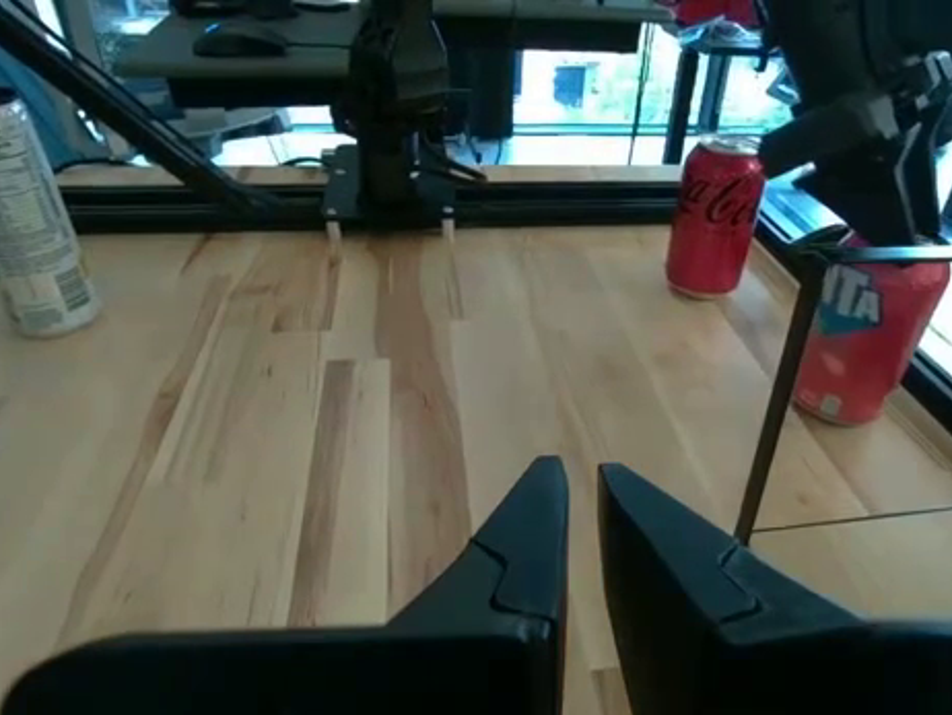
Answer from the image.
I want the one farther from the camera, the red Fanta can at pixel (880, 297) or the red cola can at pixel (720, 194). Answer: the red cola can
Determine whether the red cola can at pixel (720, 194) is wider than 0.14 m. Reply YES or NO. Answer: NO
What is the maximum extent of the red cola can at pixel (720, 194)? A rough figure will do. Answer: 0.13 m
